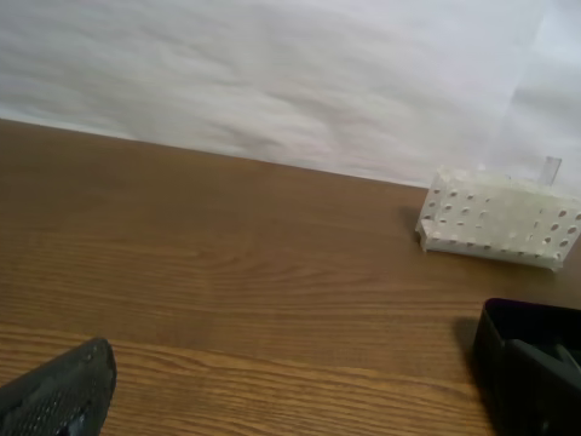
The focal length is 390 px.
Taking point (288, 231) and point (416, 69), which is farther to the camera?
point (416, 69)

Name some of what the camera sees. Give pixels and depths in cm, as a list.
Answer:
- standing tube [553,170]: 61.3 cm

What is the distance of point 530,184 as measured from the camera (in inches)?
18.51

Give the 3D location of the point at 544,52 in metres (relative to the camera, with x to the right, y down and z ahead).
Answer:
(0.356, -0.232, 0.535)

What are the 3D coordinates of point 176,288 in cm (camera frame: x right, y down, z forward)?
(-10.4, 6.5, 36.1)

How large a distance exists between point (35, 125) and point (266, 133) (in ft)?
1.198

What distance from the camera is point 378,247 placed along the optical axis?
0.468 metres

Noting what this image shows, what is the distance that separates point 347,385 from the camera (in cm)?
29.8

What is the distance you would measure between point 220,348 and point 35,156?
0.412m

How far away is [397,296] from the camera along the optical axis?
0.397m

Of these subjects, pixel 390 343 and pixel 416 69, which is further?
pixel 416 69

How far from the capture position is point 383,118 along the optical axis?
1.937 ft

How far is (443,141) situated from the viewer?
1.976ft

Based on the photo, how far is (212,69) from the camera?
1.863 feet

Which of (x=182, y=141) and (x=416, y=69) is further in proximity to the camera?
(x=182, y=141)

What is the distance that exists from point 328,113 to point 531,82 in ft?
0.976

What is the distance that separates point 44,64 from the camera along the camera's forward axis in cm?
58.0

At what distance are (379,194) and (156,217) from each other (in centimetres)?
32.3
